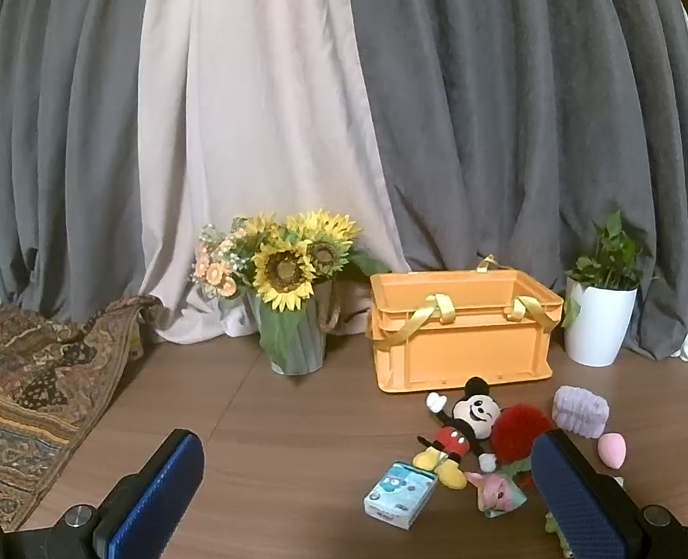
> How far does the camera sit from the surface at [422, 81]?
Roughly 0.629 m.
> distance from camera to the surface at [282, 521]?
Roughly 0.359 m.
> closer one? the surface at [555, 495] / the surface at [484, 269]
The surface at [555, 495].
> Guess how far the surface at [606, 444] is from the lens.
Roughly 0.380 m.
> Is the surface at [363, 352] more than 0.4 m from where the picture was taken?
Yes.
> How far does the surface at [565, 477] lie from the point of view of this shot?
Roughly 0.077 m.
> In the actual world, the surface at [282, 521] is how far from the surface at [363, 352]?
Roughly 0.407 m.
